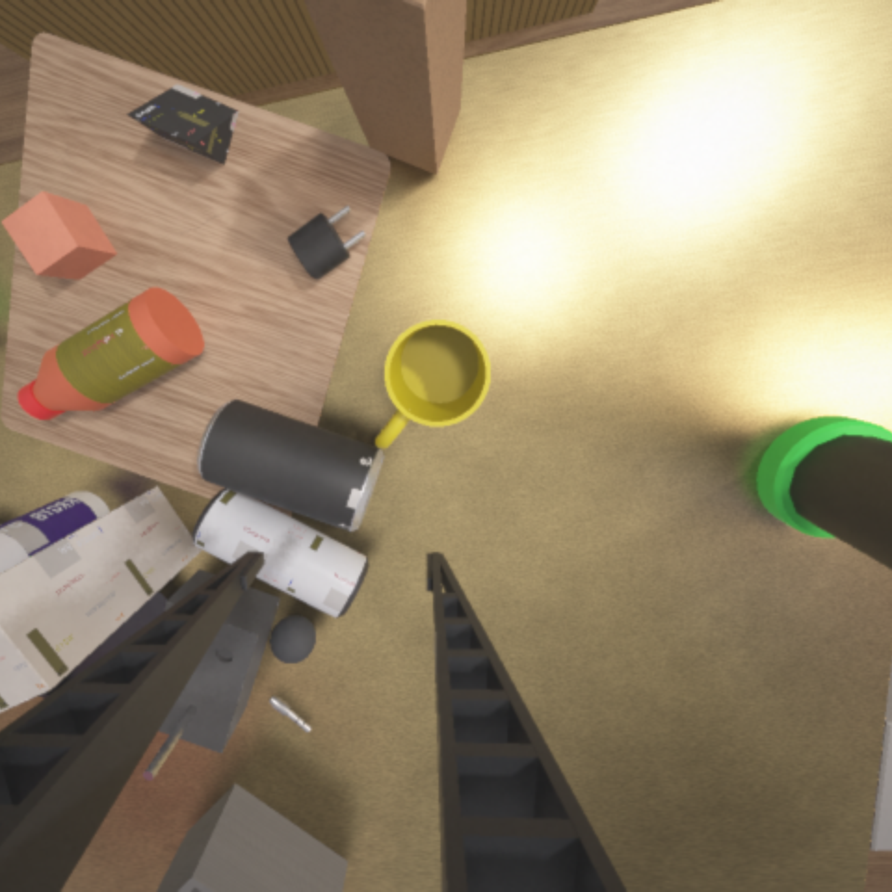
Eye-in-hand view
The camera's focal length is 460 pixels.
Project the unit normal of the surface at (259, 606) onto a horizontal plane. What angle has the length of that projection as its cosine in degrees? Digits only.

0

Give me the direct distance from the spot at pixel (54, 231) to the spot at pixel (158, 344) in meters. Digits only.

0.103

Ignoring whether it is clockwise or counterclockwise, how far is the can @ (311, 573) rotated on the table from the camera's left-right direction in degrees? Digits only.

29

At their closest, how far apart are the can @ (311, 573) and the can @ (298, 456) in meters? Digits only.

0.009

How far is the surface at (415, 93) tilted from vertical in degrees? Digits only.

0

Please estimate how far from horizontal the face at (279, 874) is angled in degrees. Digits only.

90

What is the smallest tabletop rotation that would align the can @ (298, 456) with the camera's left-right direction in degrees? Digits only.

20

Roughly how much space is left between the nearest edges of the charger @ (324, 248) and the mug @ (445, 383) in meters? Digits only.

0.067

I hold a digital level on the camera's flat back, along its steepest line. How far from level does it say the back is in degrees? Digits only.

15

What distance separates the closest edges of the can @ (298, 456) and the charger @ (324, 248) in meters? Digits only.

0.100

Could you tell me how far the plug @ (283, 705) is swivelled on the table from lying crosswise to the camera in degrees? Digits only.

46

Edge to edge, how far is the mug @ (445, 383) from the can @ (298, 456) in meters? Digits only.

0.005

